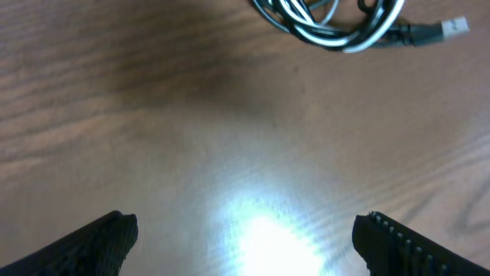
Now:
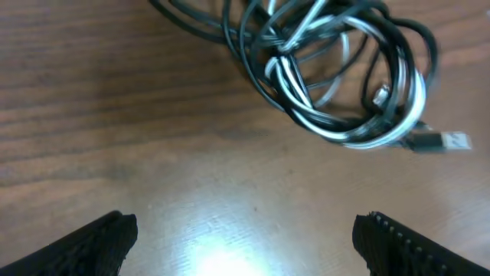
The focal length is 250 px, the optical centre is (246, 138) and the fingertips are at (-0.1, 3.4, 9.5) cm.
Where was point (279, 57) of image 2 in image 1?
out of view
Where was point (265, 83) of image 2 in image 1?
[269, 9]
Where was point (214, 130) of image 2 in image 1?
[229, 59]
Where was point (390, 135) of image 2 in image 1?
[381, 30]
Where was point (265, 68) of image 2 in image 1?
out of view
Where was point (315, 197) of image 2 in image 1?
[330, 111]
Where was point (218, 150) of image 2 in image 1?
[234, 77]
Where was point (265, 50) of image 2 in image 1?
out of view
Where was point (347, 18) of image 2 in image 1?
out of view
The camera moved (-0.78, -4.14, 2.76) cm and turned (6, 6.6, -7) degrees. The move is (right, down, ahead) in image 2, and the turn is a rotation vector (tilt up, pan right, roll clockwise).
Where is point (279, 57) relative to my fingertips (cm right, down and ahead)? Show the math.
Match in image 1: out of view, so can't triangulate
Depth by eye: about 17.1 cm
Right of the camera = (x - centre x) * depth / focal length = (279 - 246) * 17.1 / 250 = 2.3 cm
Down from the camera = (y - centre y) * depth / focal length = (57 - 138) * 17.1 / 250 = -5.5 cm
From the fingertips = (right, down, depth) - fingertips = (2.3, -5.5, 17.1) - (-0.1, 3.4, 9.5) = (2.4, -8.9, 7.6) cm
Is that point where the fingertips would close? no
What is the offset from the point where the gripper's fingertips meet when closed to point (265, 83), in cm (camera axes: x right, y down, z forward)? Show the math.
Match in image 1: (269, 9)
Lens distortion: small
Without the rotation = (269, 9) rotated by (-6, -6.6, 7) degrees = (253, 43)
Parallax in y = 43 - 83 = -40 px
Pixels from centre = 43 - 138 = -95 px
Depth = (focal length * move down - pixels from centre * move ahead) / parallax = (250 * (-4.14) - (-95) * 2.76) / (-40) = (-1035 - (-262.2)) / (-40) = -772.8 / (-40) = 19.3 cm
Right of the camera = (x - centre x) * depth / focal length = (265 - 246) * 19.3 / 250 = 1.5 cm
Down from the camera = (y - centre y) * depth / focal length = (83 - 138) * 19.3 / 250 = -4.2 cm
From the fingertips = (right, down, depth) - fingertips = (1.5, -4.2, 19.3) - (-0.1, 3.4, 9.5) = (1.6, -7.6, 9.8) cm
Is that point where the fingertips would close? no
